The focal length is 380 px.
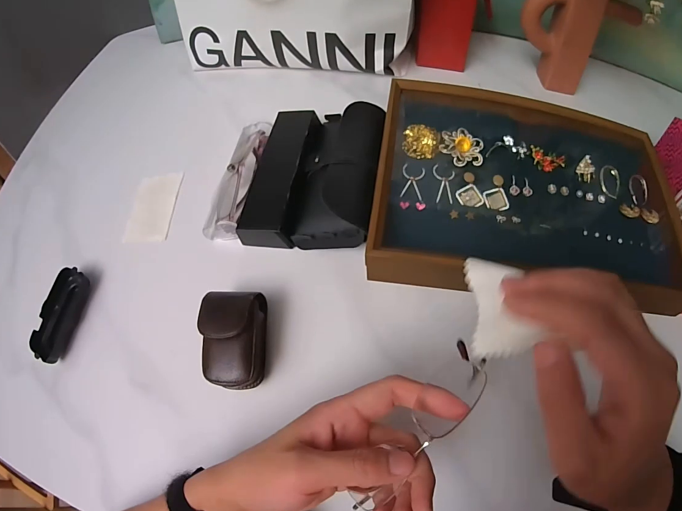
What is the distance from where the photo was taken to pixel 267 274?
1.164 feet

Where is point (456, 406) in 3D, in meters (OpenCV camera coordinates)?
(0.065, 0.084, 0.192)

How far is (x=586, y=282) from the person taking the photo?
0.464 feet

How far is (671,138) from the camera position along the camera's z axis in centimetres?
31.1

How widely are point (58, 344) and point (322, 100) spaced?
439 mm

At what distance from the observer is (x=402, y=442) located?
197 millimetres

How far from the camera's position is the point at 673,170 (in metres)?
0.310

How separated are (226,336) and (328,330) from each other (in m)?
0.090

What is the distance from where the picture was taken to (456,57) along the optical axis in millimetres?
481

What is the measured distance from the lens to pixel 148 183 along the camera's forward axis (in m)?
0.427

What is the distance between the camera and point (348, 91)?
18.81 inches

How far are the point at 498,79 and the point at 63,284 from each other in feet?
2.122

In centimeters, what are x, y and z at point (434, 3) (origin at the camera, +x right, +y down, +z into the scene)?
(12.1, -35.2, 42.1)

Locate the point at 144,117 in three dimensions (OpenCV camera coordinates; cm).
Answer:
(-31.2, -22.6, 51.2)

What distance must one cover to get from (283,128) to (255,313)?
22.2cm

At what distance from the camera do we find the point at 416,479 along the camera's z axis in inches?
6.93
